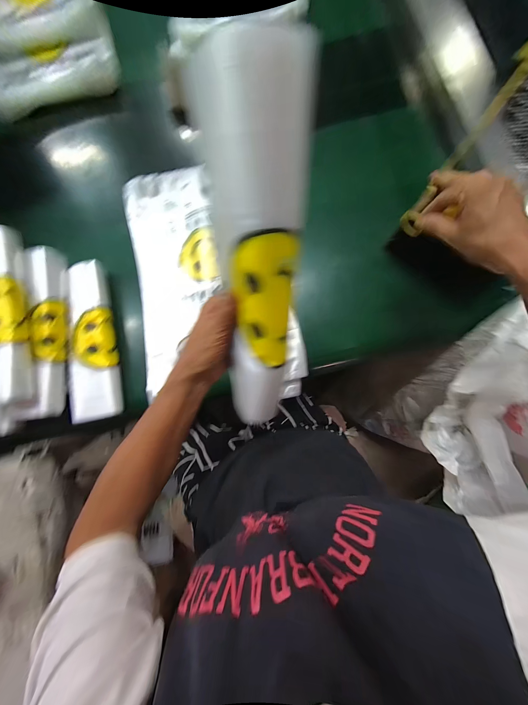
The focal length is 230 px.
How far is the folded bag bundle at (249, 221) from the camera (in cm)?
20.3
